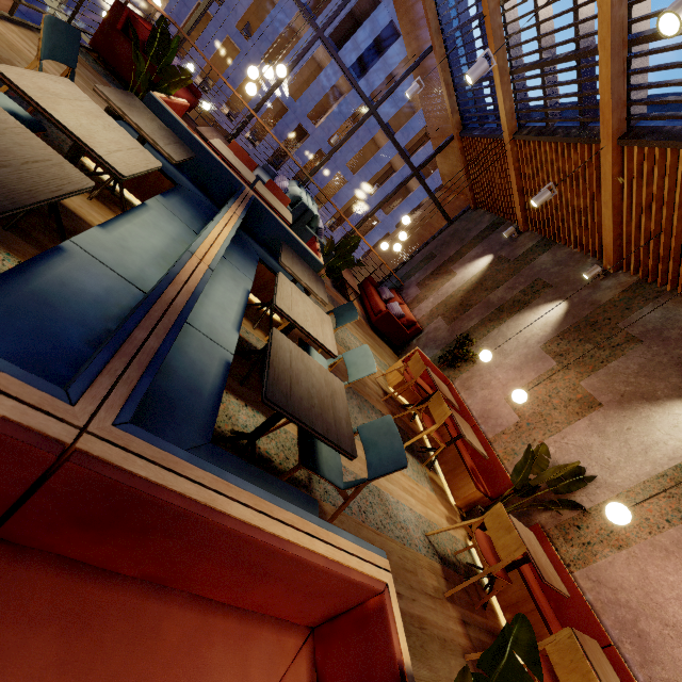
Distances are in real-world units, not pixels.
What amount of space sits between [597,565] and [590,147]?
5.82 meters

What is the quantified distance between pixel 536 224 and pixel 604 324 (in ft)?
11.0

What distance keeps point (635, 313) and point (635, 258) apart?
3.12 ft

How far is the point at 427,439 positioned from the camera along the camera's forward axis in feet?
19.0

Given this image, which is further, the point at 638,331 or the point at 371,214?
the point at 371,214

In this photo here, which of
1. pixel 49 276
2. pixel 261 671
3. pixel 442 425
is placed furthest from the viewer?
pixel 442 425

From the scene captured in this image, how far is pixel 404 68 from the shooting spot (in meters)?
24.7

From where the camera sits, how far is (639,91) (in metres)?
4.48

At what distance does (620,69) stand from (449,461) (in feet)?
18.6

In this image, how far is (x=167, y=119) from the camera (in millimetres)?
3359

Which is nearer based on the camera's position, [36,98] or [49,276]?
[49,276]

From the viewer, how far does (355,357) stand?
10.4 feet

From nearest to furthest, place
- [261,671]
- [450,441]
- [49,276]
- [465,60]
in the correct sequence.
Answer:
[261,671]
[49,276]
[450,441]
[465,60]

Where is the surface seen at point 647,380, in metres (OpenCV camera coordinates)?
(4.07, 0.53, 4.54)

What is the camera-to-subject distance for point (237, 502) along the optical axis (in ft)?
3.33

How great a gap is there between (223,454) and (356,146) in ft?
88.4

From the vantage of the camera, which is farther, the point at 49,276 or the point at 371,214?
the point at 371,214

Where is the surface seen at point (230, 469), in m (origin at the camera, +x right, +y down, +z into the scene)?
(-0.50, 0.58, 1.54)

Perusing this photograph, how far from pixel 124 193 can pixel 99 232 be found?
1.78 meters

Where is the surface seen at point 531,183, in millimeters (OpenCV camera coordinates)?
(4038, -3336, 7238)

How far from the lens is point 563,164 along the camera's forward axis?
6027mm

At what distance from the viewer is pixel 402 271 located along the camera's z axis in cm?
1111

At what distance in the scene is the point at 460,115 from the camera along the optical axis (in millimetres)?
8953
